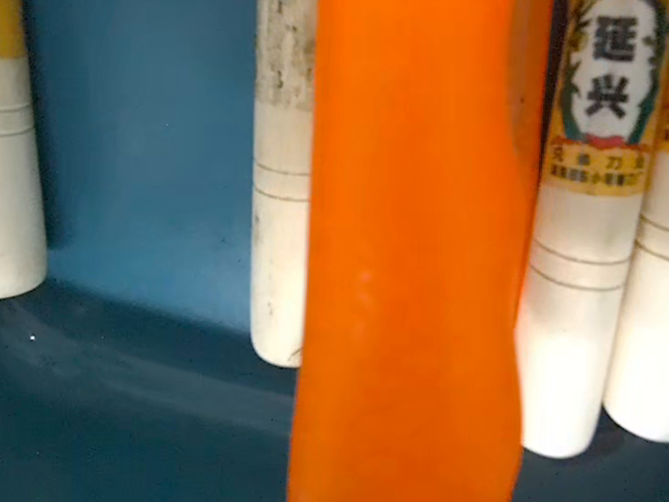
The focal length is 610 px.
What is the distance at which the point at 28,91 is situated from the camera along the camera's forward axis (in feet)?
0.576

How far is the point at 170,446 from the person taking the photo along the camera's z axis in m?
0.192

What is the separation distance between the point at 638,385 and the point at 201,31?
0.139m

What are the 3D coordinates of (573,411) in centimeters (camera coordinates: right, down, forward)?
(5.9, 3.6, 14.9)

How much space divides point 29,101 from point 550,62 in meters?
0.140

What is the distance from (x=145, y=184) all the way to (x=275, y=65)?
6.8 cm

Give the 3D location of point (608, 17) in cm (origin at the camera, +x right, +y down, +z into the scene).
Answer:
(5.6, -4.4, 11.7)

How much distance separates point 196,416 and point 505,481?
0.144 metres

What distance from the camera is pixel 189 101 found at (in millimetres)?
173

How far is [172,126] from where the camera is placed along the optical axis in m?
0.177

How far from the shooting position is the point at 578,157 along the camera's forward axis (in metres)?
0.128

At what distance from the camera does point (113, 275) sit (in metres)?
0.202

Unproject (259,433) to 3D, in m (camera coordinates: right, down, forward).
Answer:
(-0.021, 0.050, 0.194)

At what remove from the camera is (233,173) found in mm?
177

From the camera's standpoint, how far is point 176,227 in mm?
189

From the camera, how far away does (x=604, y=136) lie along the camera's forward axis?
12.4 centimetres

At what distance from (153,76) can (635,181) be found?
128 mm

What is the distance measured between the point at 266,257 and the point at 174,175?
0.152 feet
